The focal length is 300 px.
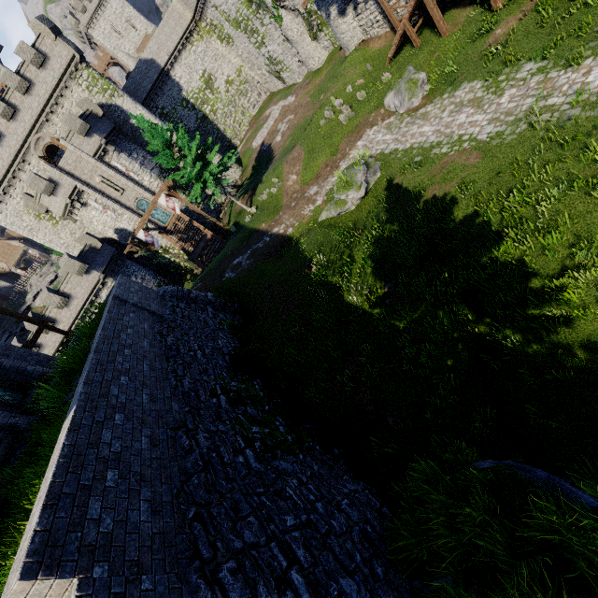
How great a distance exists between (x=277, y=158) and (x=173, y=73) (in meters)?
25.5

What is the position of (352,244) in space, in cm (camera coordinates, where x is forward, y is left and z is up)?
(1395, -251, 255)

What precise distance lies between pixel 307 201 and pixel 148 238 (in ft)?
51.5

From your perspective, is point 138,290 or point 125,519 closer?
point 125,519

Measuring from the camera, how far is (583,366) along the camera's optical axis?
6613mm

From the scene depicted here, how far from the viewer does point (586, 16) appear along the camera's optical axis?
10.7 metres

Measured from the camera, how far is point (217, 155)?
38.6 meters

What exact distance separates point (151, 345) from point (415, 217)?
35.7 ft

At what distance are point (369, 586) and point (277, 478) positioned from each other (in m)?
2.47

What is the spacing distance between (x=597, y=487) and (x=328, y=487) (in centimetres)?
499

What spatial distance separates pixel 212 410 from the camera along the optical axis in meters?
8.27

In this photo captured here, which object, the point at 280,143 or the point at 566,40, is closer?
the point at 566,40

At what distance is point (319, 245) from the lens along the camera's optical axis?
15.8 m

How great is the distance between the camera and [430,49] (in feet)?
57.6

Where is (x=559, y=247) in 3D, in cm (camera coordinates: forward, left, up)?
(804, -700, 139)

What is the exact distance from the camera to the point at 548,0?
12406 mm

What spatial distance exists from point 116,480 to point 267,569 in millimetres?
2864

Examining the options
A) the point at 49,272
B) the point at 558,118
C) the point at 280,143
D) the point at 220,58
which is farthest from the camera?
the point at 49,272

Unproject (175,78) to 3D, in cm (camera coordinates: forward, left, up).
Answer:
(4169, 1726, 3081)

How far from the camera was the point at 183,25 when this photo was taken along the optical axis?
131 ft

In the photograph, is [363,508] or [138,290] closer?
[363,508]

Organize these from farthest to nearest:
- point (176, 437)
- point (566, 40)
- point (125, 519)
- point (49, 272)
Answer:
point (49, 272)
point (566, 40)
point (176, 437)
point (125, 519)

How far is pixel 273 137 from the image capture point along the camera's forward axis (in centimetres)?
3566
